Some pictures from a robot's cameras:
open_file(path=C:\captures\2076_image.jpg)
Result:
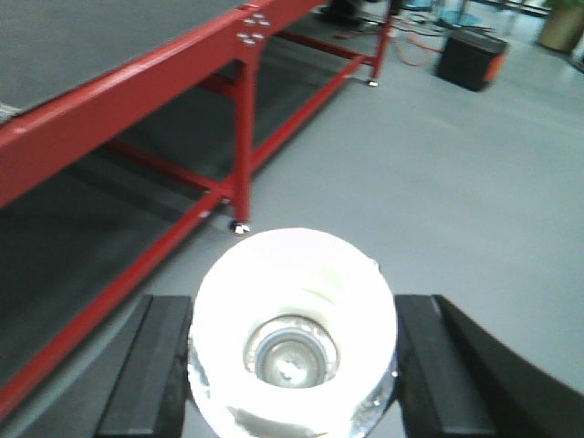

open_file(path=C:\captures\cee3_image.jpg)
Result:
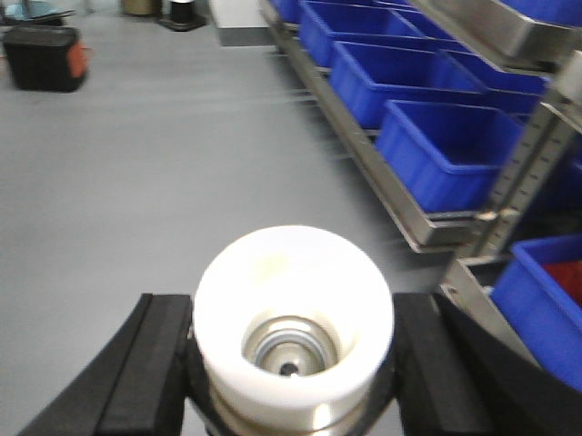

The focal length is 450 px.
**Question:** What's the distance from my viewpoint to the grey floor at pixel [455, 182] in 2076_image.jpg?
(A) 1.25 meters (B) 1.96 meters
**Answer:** (B)

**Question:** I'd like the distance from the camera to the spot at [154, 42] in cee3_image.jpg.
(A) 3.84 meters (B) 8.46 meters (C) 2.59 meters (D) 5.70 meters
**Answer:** (C)

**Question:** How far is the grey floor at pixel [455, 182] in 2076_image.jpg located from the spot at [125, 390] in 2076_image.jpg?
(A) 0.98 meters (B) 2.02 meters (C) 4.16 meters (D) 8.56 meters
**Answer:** (B)

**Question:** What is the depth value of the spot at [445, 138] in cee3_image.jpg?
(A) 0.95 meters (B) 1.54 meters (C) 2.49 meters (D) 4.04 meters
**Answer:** (B)

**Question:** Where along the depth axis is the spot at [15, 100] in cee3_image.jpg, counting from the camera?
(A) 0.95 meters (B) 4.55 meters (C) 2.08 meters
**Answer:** (C)

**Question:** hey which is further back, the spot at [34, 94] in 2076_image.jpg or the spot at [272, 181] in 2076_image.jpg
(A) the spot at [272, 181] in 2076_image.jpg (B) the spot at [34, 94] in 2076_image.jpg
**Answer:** (A)

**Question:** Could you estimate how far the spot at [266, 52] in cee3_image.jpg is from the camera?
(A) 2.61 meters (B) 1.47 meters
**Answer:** (A)

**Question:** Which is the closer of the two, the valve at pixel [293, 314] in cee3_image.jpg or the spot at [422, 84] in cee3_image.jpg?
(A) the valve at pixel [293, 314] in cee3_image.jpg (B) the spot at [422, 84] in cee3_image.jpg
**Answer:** (A)

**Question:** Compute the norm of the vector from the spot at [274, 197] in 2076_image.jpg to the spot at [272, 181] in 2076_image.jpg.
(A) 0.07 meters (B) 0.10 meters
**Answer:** (B)

